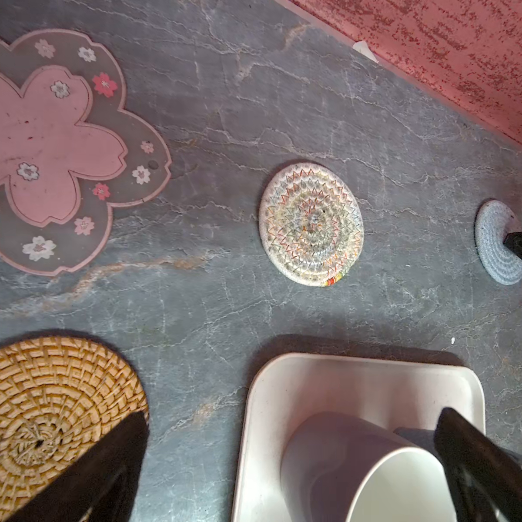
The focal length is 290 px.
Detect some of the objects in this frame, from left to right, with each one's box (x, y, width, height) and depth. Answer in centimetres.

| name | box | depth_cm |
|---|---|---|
| white rectangular tray | [232, 353, 253, 169] | 23.5 |
| multicolored round woven coaster | [259, 163, 105, 123] | 26.2 |

